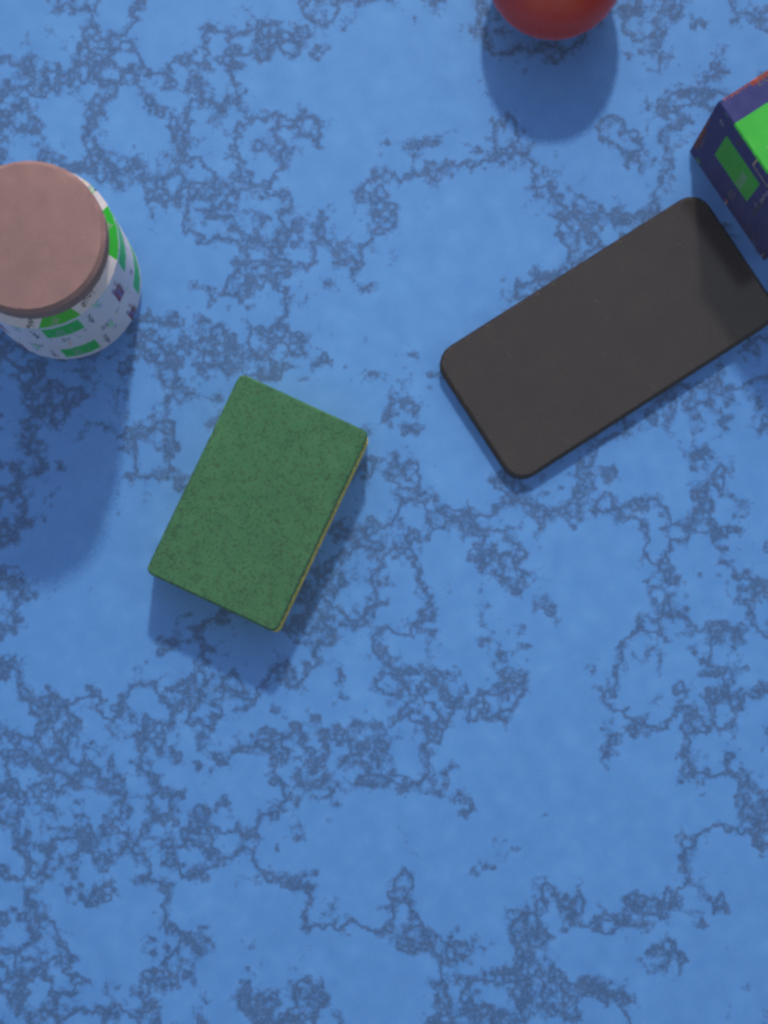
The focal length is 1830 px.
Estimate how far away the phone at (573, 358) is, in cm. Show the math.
Actual size ~ 16.1 cm
Endpoints: (473, 422), (739, 252)
Apparent size = sqrt((739 - 473)**2 + (422 - 252)**2) = 316 px
Distance from the camera = focal length * actual size / apparent size = 1830 * 16.1 / 316 = 93.2 cm
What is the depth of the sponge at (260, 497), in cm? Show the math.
Actual size ~ 10.8 cm
Endpoints: (212, 602), (305, 403)
Apparent size = sqrt((305 - 212)**2 + (602 - 403)**2) = 220 px
Distance from the camera = focal length * actual size / apparent size = 1830 * 10.8 / 220 = 89.8 cm
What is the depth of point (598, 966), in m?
0.90
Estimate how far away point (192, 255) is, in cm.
93.6
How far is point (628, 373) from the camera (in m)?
0.92
